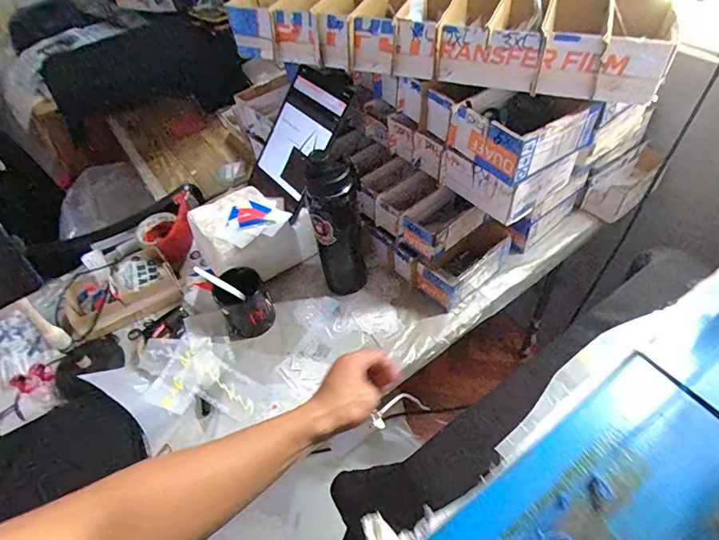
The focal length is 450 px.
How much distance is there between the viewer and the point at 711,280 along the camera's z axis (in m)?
0.475

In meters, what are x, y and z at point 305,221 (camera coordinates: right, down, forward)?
(-0.100, -0.089, 0.838)

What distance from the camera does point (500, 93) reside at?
63.6cm

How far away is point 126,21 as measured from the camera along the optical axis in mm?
2169

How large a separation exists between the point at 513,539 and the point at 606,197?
723mm

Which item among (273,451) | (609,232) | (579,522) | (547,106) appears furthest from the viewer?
(609,232)

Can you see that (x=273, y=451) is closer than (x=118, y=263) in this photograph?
Yes

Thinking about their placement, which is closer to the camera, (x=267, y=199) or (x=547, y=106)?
(x=547, y=106)

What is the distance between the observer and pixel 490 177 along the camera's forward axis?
0.647 metres

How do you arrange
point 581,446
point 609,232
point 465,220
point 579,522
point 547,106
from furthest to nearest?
point 609,232, point 465,220, point 547,106, point 581,446, point 579,522

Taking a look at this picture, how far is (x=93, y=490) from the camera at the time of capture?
362 mm

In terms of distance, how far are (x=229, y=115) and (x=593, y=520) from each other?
1266 millimetres

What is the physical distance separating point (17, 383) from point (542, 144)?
2.992ft

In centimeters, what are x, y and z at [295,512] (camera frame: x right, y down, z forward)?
(-11.8, 44.9, 83.9)

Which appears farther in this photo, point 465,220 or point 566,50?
point 465,220

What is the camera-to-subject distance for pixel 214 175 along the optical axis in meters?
1.200

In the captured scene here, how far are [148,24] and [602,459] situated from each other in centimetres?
258.2

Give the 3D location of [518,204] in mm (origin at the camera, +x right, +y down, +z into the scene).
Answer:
(233, -96, 662)

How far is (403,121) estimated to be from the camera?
2.573ft

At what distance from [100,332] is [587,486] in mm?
789

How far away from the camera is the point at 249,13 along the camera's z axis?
2.247 feet

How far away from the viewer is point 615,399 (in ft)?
1.309

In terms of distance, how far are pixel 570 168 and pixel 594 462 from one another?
484 millimetres
